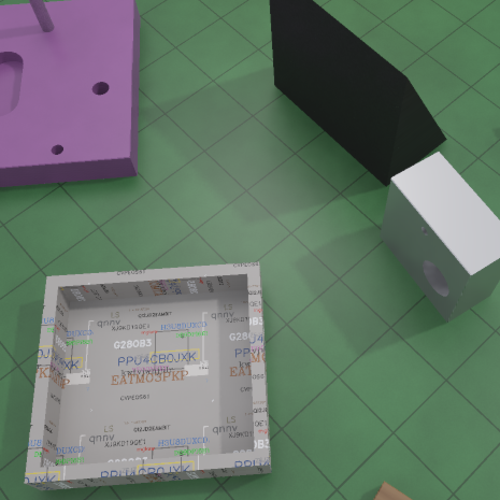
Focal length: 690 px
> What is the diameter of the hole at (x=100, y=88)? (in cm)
1.2 centimetres
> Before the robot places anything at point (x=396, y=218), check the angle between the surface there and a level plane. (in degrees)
90°
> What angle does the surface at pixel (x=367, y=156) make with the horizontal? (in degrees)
90°
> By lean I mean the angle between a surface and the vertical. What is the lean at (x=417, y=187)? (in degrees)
90°
